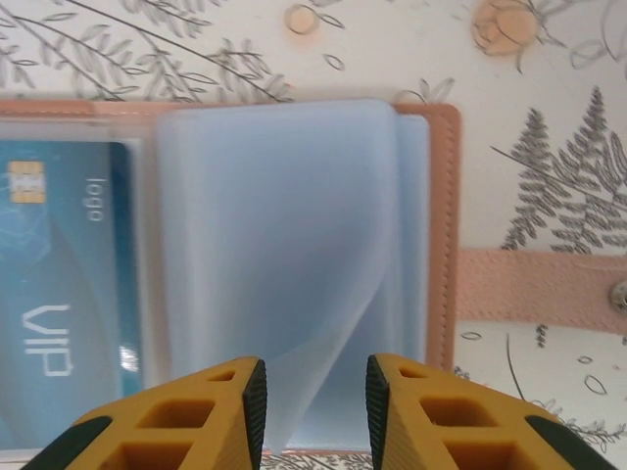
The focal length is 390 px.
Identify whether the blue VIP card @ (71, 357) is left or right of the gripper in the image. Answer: I'm going with left.
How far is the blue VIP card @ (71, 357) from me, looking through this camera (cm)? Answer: Roughly 10.6 cm.
